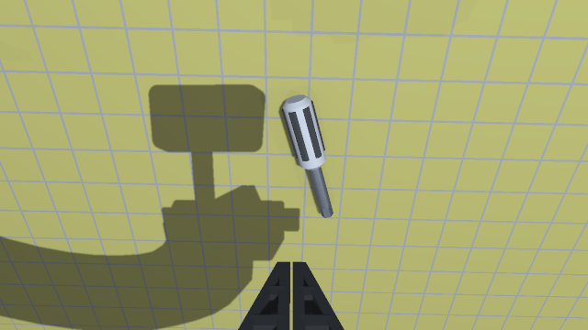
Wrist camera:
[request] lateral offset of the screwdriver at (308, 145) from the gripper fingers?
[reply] Right 0.4in
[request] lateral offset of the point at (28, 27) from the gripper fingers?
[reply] Left 6.7in
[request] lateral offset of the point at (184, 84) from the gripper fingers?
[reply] Left 2.9in
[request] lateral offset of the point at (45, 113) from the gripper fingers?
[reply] Left 7.0in
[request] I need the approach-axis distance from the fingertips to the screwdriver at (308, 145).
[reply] 5.4in
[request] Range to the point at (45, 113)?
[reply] 10.5in
